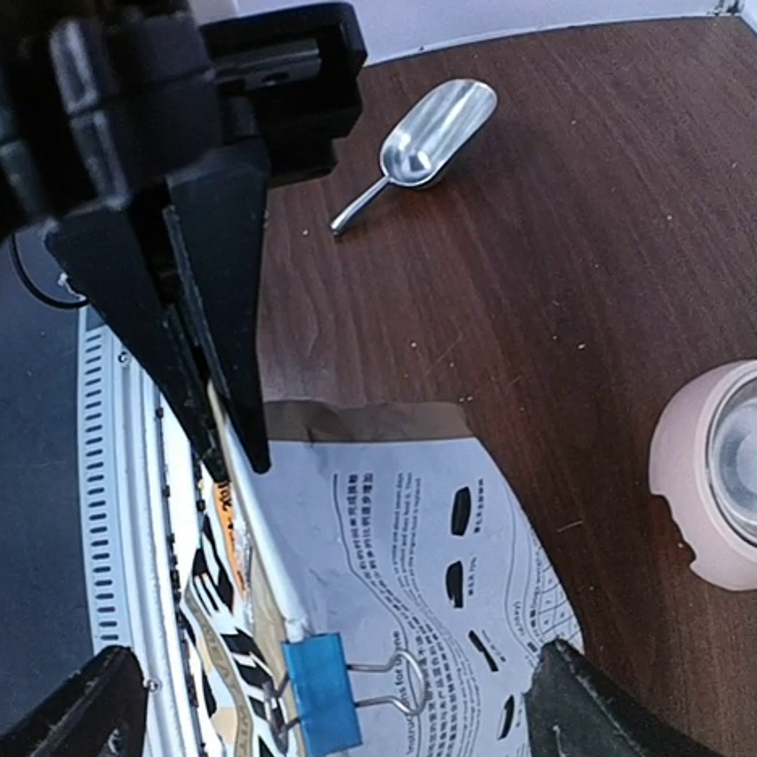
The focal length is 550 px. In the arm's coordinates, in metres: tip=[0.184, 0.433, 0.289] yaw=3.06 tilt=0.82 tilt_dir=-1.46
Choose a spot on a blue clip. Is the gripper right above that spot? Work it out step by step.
Blue clip: at (316, 663)
Spot straight below the gripper: (343, 672)
Offset right in the picture ≈ -0.005 m
Offset up in the picture ≈ 0.002 m
Picture right, in the arm's axes = (cos(yaw), sin(yaw)) = (cos(3.06), sin(3.06)) = (-0.997, 0.082)
Picture up, in the arm's axes = (-sin(yaw), cos(yaw)) = (-0.082, -0.997)
Move = offset right × picture right + offset up × picture up = -0.005 × (-0.997, 0.082) + 0.002 × (-0.082, -0.997) = (0.005, -0.002) m
Target = tip + move = (0.184, 0.433) + (0.005, -0.002) = (0.189, 0.431) m
Distance to move = √(0.005² + (-0.002)²) = 0.005 m
Lined up (within 0.02 m)? 0.005 < 0.02, so yes
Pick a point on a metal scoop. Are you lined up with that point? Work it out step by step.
Metal scoop: at (424, 141)
Spot straight below the gripper: (343, 672)
Offset right in the picture ≈ 0.035 m
Offset up in the picture ≈ 0.355 m
Picture right, in the arm's axes = (cos(yaw), sin(yaw)) = (cos(3.06), sin(3.06)) = (-0.997, 0.082)
Picture up, in the arm's axes = (-sin(yaw), cos(yaw)) = (-0.082, -0.997)
Move = offset right × picture right + offset up × picture up = 0.035 × (-0.997, 0.082) + 0.355 × (-0.082, -0.997) = (-0.064, -0.351) m
Target = tip + move = (0.184, 0.433) + (-0.064, -0.351) = (0.120, 0.082) m
Distance to move = √((-0.064)² + (-0.351)²) = 0.357 m
Lined up (within 0.02 m)? 0.357 ≥ 0.02, so no
